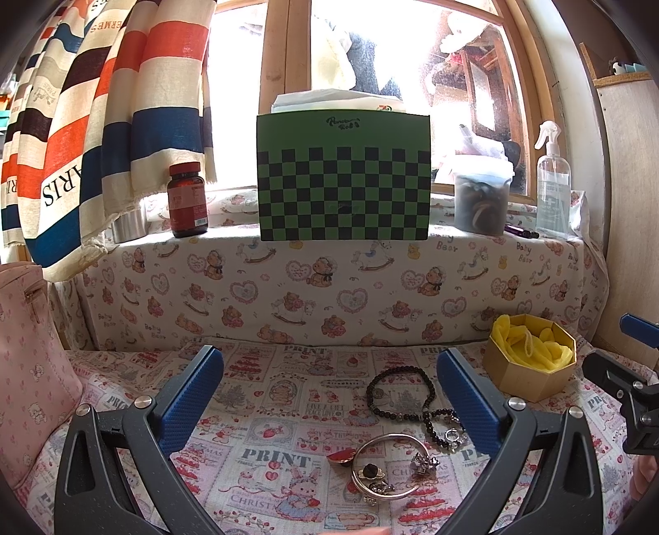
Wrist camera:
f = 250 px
1. Does the camera see the spot at pixel (x=352, y=165) from a shorter distance than the printed cloth-covered bench near (x=267, y=461)?
No.
2. camera to the spot at pixel (x=430, y=77) longer than camera to the spot at pixel (x=459, y=203)?
Yes.
3. Given the spot at pixel (x=254, y=74) and the spot at pixel (x=531, y=240), return the one farther from the camera.
The spot at pixel (x=254, y=74).
4. How far from the spot at pixel (x=352, y=165) is the printed cloth-covered bench near (x=267, y=461) (centimeters)?
26.2 centimeters.
5. Depth of the spot at pixel (x=327, y=447) from the viewer (centimeters)?
16.8 centimeters.
6. Distance from camera to the spot at pixel (x=374, y=332): does it exceed 50 centimeters?
No.
